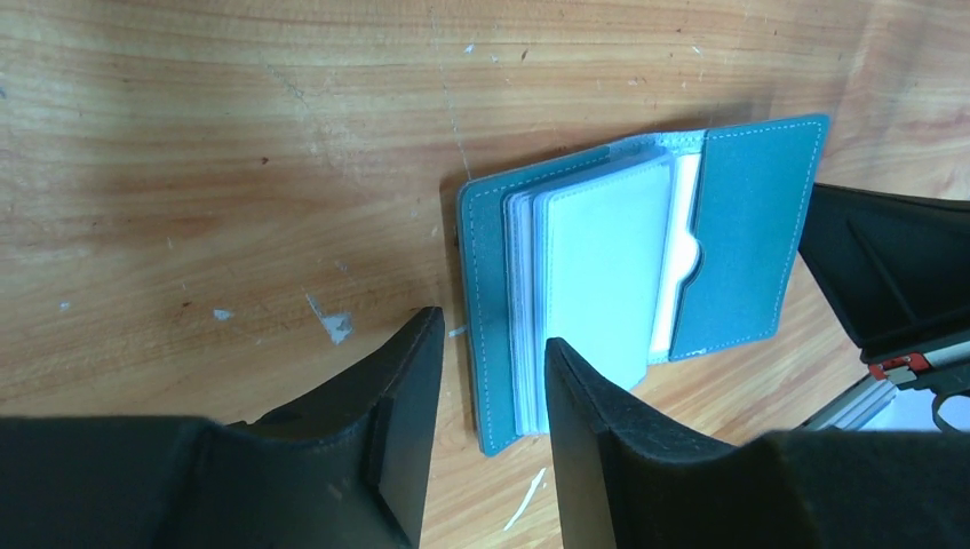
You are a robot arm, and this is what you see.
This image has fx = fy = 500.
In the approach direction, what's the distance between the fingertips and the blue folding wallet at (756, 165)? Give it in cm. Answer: 7.3 centimetres.
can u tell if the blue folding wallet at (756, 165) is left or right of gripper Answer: Right.
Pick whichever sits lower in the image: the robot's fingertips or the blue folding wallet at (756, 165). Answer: The robot's fingertips.
